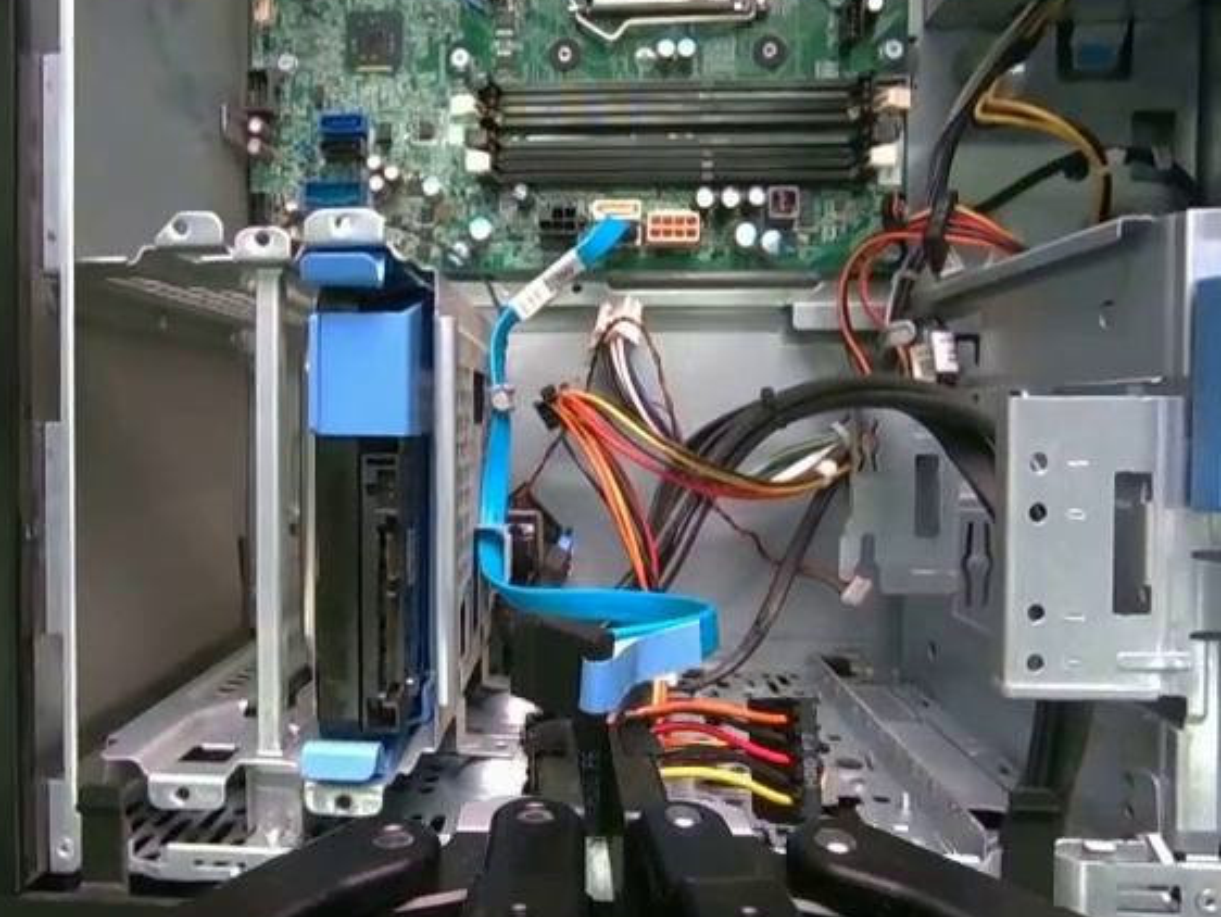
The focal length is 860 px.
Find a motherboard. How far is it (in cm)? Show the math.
Pixel: (505, 72)
Edges: (248, 88), (904, 88)
Size in the image = 904 - 248 = 656 px
True size ~ 24.1 cm
Depth = focal length * true size / size in the image = 860 * 24.1 / 656 = 31.6 cm
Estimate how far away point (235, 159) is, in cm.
32.4
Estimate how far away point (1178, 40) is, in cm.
31.6
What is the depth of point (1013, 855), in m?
0.168
